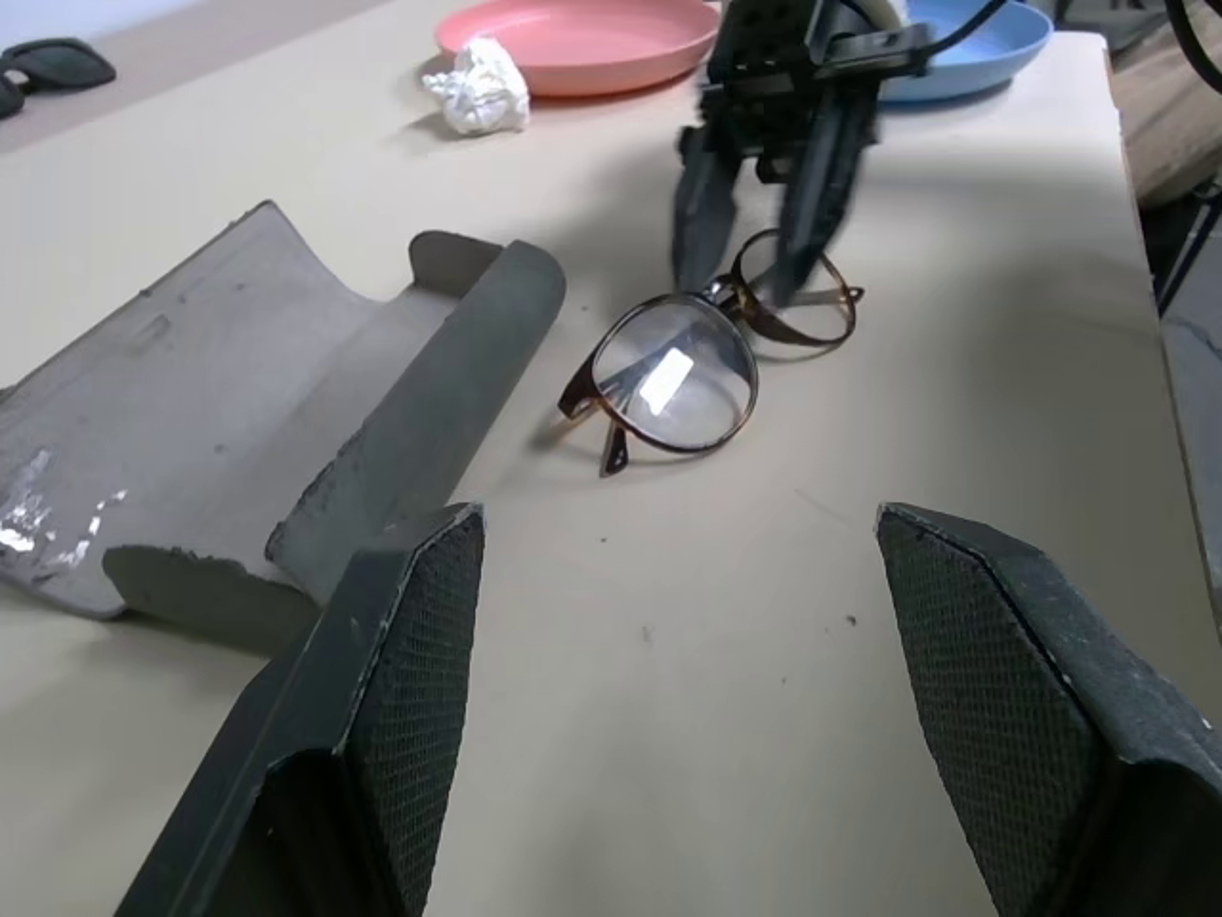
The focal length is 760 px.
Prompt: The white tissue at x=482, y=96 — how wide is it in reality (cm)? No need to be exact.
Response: Probably around 5 centimetres.

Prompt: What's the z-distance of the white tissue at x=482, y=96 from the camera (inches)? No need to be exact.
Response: 16 inches from the camera.

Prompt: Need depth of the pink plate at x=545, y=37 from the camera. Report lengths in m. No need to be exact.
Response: It's about 0.55 metres away.

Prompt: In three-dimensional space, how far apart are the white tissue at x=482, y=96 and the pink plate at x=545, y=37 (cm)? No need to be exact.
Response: Close to 17 centimetres.

